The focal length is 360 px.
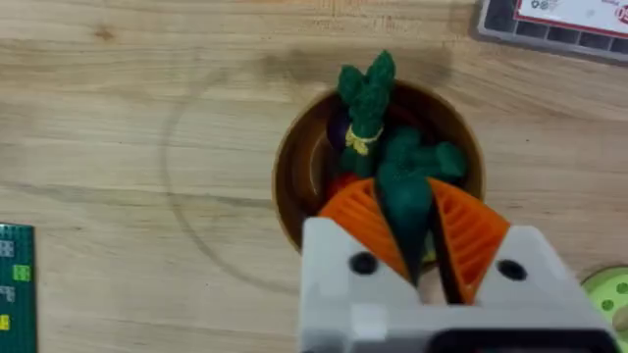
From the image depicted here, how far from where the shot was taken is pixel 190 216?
0.351 m

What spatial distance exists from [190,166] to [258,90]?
0.320ft

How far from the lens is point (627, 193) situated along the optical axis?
1.040 ft

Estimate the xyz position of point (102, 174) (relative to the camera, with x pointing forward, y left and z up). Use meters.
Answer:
(0.353, 0.206, 0.006)

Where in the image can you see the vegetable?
(402, 191)

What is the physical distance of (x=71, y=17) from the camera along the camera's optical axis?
0.335 meters

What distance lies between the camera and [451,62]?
315 mm

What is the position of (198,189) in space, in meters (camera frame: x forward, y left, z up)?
(0.347, 0.109, -0.009)

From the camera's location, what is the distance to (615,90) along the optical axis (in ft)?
1.008

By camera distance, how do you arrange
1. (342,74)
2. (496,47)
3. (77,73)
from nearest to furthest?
(342,74) < (496,47) < (77,73)

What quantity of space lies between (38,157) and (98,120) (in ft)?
0.246

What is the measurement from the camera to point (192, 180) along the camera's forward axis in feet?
1.136

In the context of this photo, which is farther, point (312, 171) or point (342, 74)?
point (312, 171)

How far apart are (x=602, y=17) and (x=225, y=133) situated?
1.046ft

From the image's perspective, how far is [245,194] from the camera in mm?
344

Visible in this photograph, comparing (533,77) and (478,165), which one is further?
(533,77)

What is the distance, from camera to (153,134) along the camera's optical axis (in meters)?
0.343

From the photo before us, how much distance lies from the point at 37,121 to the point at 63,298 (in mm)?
184
